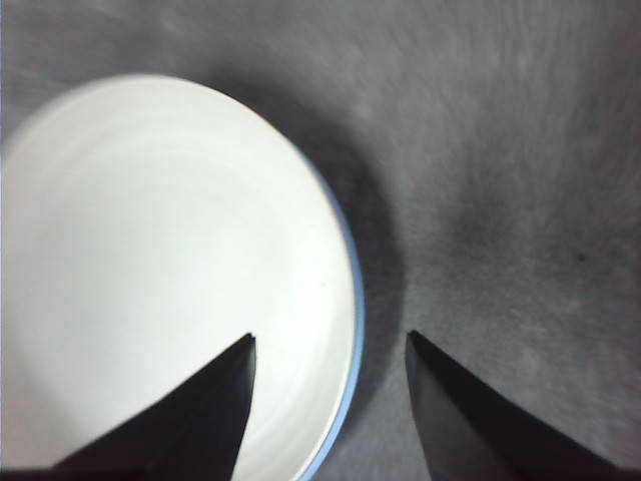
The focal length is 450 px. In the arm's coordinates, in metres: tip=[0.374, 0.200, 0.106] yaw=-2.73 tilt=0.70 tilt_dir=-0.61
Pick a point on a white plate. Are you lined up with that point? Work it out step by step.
White plate: pixel (171, 272)
Going straight down, the gripper lands at: (402, 344)
Gap right in the picture: about -0.113 m
Gap up in the picture: about 0.034 m
Picture right, in the arm's axes = (cos(yaw), sin(yaw)) = (cos(-2.73), sin(-2.73)) = (-0.916, -0.400)
Picture up, in the arm's axes = (-sin(yaw), cos(yaw)) = (0.400, -0.916)
Move = gap right * picture right + gap up * picture up = -0.113 * (-0.916, -0.400) + 0.034 * (0.400, -0.916) = (0.117, 0.014) m
Target = tip + move = (0.374, 0.200) + (0.117, 0.014) = (0.491, 0.214) m
Length of the move = sqrt(0.117^2 + 0.014^2) = 0.118 m
Lined up (within 0.02 m)? 0.118 >= 0.02, so no
